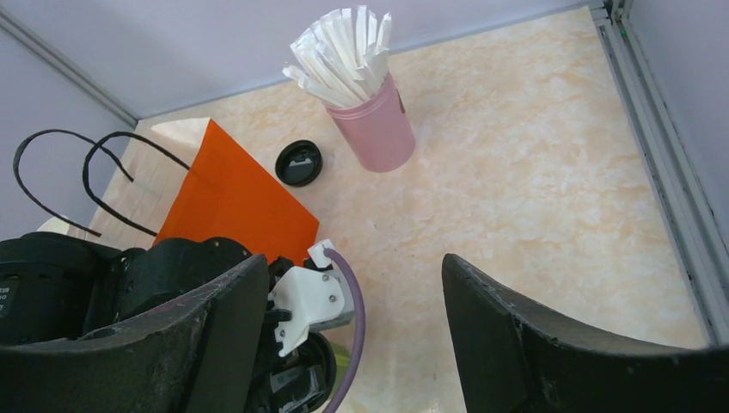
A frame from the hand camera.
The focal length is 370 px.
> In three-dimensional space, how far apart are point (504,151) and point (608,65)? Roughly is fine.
22cm
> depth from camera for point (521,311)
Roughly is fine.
9cm
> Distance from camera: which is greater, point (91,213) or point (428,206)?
point (91,213)
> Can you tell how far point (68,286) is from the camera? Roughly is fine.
22cm
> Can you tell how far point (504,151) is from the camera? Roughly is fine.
58cm
